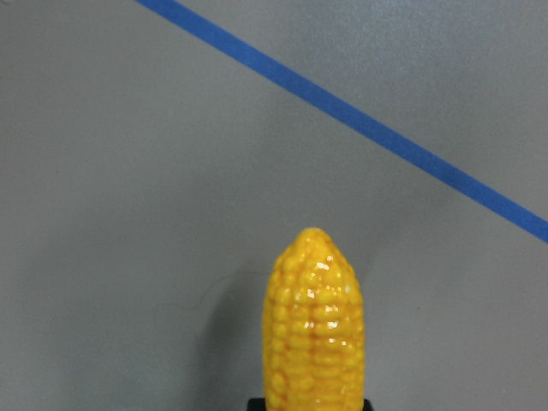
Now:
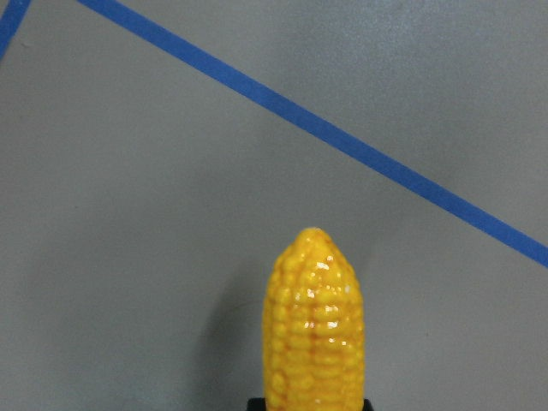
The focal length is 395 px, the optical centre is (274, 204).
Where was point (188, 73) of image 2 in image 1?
[191, 43]
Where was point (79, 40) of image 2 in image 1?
out of view
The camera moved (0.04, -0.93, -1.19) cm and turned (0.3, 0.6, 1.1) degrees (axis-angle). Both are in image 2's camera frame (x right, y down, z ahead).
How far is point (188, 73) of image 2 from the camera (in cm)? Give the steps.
Same point in image 1: (191, 43)
Lens distortion: small
Without the rotation = (191, 43) rotated by (-0.3, -0.6, -1.1) degrees = (184, 47)
Parallax in y = 47 - 73 = -26 px
Pixels from centre = 47 - 204 = -157 px
Depth = (focal length · move down - pixels from centre · move ahead) / parallax = (395 · (-0.93) - (-157) · (-1.19)) / (-26) = (-367.35 - 186.83) / (-26) = -554.18 / (-26) = 21.3 cm
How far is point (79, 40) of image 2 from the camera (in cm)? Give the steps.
Same point in image 1: out of view, so can't triangulate
Depth ≈ 20.7 cm
